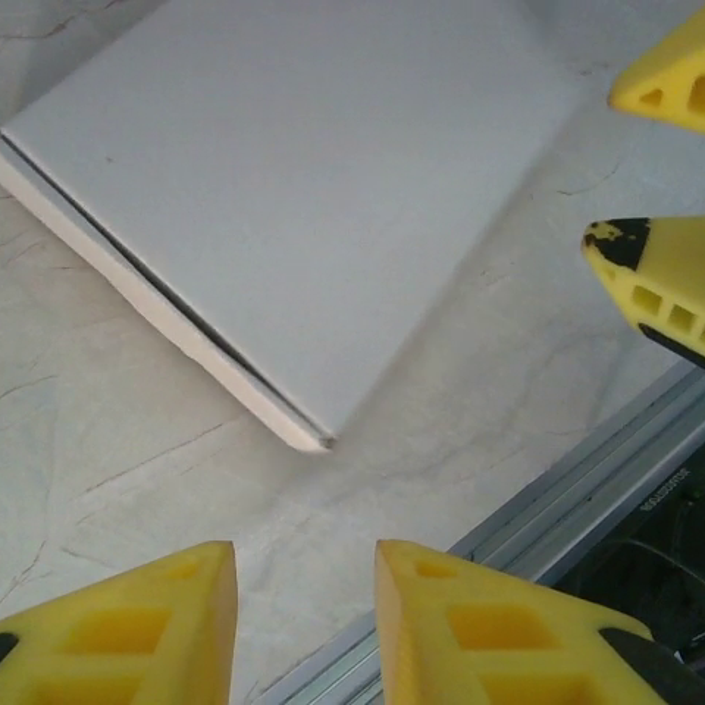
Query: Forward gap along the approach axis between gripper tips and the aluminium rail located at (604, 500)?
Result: About 16.1 cm
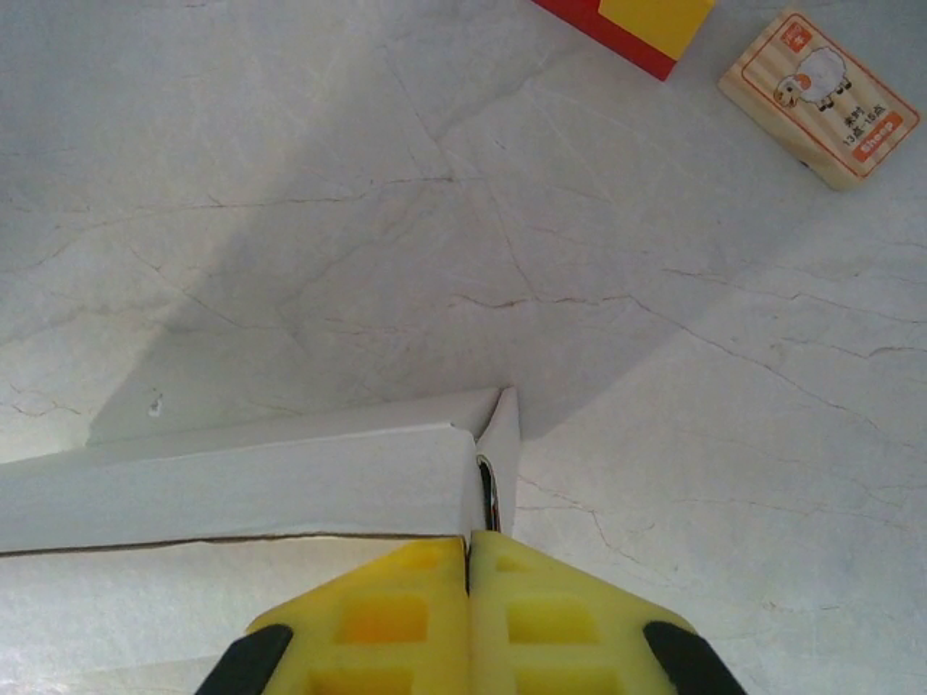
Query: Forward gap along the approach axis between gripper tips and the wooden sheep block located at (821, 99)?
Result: About 14.1 cm
